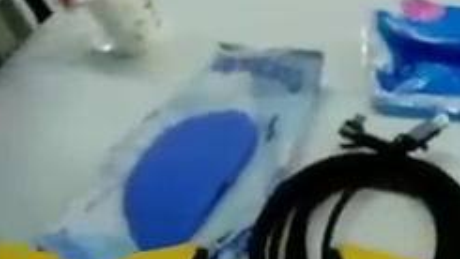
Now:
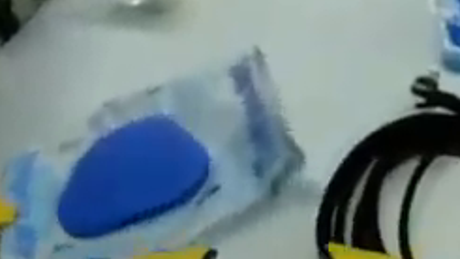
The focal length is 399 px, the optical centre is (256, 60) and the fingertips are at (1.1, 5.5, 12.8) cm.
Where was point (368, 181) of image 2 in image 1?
[297, 213]
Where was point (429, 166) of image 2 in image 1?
[350, 199]
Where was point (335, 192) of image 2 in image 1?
[265, 226]
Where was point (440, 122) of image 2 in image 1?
[363, 160]
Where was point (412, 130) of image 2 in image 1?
[336, 168]
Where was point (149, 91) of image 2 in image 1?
[118, 133]
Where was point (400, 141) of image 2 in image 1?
[326, 178]
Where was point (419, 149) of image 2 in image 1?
[343, 184]
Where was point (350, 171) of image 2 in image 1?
[280, 206]
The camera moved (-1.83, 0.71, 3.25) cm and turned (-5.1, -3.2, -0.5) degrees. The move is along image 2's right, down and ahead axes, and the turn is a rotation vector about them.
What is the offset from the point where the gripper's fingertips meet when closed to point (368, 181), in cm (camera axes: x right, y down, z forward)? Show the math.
Same point in image 1: (297, 213)
Lens distortion: too large to triangulate
Estimated depth ≈ 17.2 cm
Right of the camera ≈ 5.1 cm
Down from the camera ≈ 5.5 cm
Offset = (right, down, depth) − fingertips = (5.1, 5.5, 17.2) − (1.1, 5.5, 12.8) = (4.0, 0.0, 4.4) cm
Would closing now pinch that exact spot? no
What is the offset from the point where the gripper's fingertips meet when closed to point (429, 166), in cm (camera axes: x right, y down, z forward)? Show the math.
Same point in image 1: (350, 199)
Lens distortion: too large to triangulate
Estimated depth ≈ 16.5 cm
Right of the camera ≈ 7.8 cm
Down from the camera ≈ 4.8 cm
Offset = (right, down, depth) − fingertips = (7.8, 4.8, 16.5) − (1.1, 5.5, 12.8) = (6.7, -0.7, 3.7) cm
Would closing now pinch that exact spot? no
